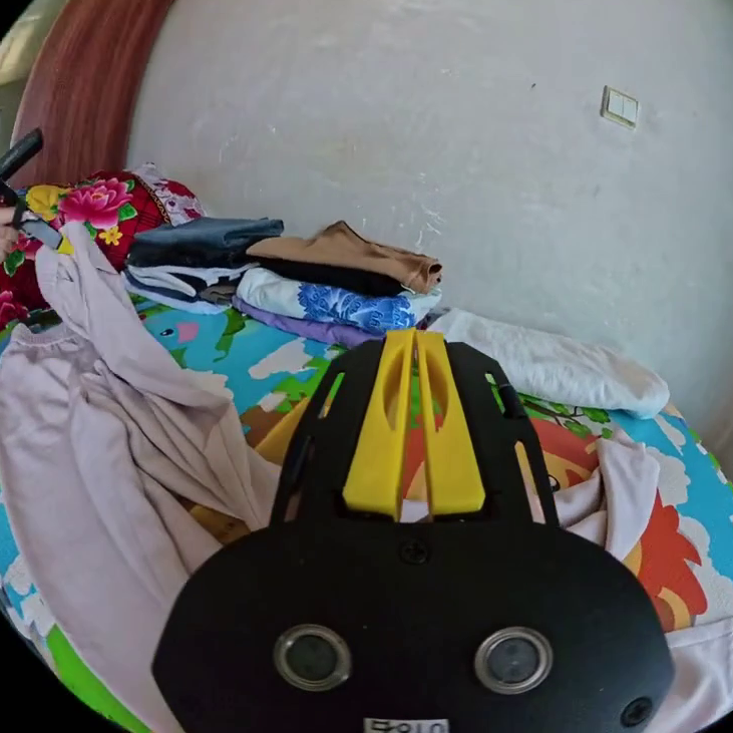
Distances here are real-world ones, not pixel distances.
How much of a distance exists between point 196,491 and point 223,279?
21.15 inches

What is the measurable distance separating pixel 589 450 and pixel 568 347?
0.35 meters

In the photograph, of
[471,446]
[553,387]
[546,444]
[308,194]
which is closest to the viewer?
[471,446]

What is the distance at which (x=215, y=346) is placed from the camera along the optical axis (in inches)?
20.56

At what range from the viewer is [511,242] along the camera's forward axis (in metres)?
0.70

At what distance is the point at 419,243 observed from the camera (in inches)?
31.64

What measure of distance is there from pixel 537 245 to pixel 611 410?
0.52 meters

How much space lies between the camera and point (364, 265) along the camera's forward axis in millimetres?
529

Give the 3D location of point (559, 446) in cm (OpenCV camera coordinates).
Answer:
(29.0, 13.2, 36.1)

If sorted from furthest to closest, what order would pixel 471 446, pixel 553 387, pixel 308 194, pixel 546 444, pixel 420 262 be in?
pixel 308 194 → pixel 420 262 → pixel 553 387 → pixel 546 444 → pixel 471 446

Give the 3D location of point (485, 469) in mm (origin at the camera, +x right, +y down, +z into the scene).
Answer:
(29, 27, 64)

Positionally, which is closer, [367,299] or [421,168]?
[367,299]

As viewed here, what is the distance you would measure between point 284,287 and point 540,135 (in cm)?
81.1

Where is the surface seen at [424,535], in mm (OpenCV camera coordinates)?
(10, 34, 50)

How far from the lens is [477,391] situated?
8.4 centimetres

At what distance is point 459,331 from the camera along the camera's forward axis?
59.2cm

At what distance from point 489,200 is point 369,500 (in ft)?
2.83

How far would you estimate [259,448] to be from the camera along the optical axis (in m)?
0.33

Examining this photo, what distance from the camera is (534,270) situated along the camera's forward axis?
712 mm

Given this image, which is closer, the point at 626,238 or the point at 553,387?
the point at 553,387

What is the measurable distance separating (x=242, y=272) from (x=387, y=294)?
39.0 centimetres

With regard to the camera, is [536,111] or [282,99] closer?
[536,111]

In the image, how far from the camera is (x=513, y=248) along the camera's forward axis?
707mm
